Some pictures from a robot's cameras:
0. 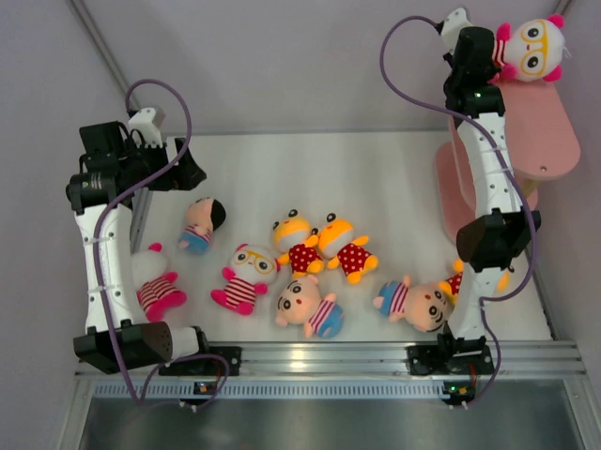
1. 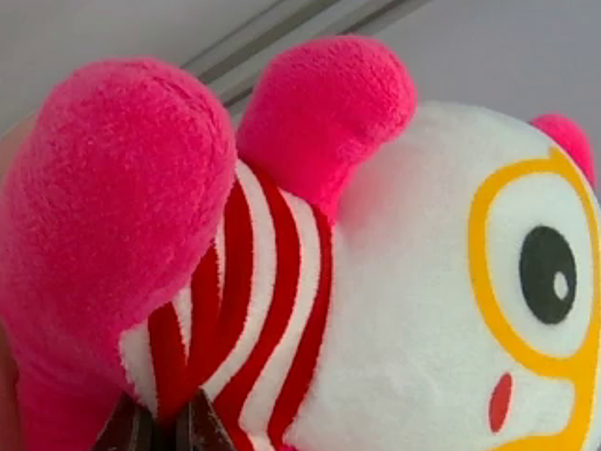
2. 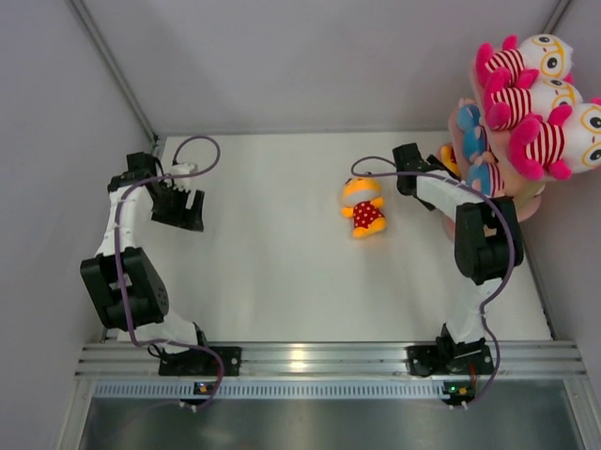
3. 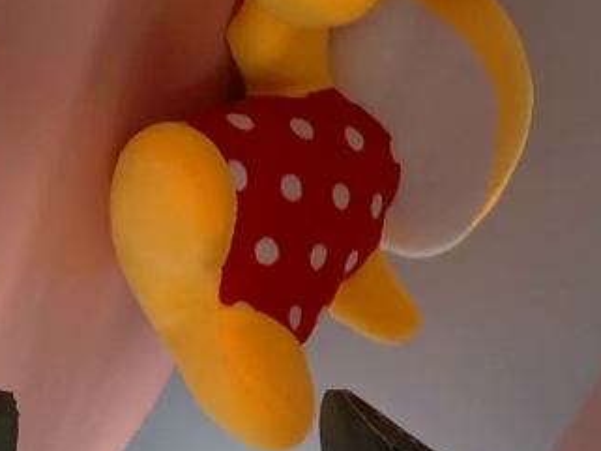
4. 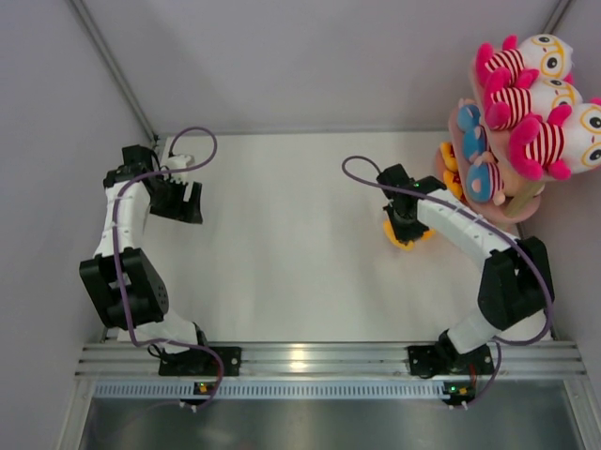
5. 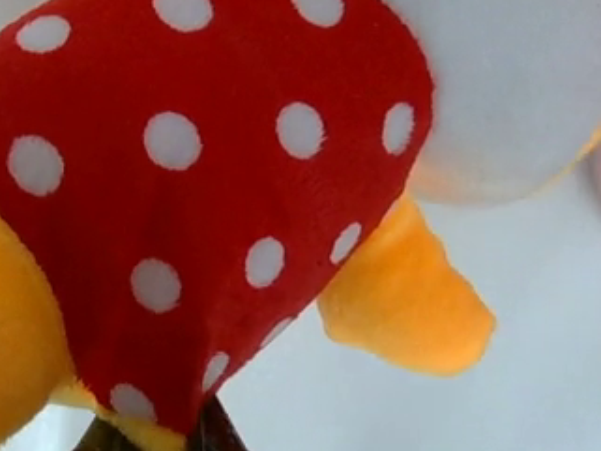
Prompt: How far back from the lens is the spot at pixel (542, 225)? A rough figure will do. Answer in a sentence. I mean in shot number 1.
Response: Looking through the camera, the spot at pixel (542, 225) is about 18 centimetres away.

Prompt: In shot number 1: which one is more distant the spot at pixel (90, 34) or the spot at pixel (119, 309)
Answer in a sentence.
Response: Depth comparison of the spot at pixel (90, 34) and the spot at pixel (119, 309): the farther is the spot at pixel (90, 34).

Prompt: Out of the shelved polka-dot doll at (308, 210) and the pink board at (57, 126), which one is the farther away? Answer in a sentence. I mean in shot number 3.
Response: As for the shelved polka-dot doll at (308, 210) and the pink board at (57, 126), the farther away is the shelved polka-dot doll.

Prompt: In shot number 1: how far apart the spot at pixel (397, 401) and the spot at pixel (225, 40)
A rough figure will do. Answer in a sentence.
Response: Measured point to point, the spot at pixel (397, 401) and the spot at pixel (225, 40) are 31 centimetres apart.

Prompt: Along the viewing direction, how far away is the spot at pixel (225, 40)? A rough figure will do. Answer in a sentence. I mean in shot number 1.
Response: Seen from the camera, the spot at pixel (225, 40) lies at a depth of 42 centimetres.

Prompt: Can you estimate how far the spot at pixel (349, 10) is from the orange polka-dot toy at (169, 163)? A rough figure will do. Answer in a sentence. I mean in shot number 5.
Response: The Euclidean distance from the orange polka-dot toy at (169, 163) to the spot at pixel (349, 10) measures 4 centimetres.

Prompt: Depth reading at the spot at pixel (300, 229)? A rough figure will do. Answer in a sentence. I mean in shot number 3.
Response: From the lens, the spot at pixel (300, 229) is about 21 centimetres away.

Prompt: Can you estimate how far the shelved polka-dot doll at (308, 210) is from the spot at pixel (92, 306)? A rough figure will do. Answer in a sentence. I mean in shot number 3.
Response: The spot at pixel (92, 306) and the shelved polka-dot doll at (308, 210) sit about 8 centimetres from each other.

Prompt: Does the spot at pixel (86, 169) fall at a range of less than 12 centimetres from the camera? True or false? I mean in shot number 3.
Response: False

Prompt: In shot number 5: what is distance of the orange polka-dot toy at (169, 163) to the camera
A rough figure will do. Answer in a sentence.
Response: The range from the camera to the orange polka-dot toy at (169, 163) is 10 centimetres.

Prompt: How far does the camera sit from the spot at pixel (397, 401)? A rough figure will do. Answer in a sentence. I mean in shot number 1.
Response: The camera is separated from the spot at pixel (397, 401) by 16 centimetres.

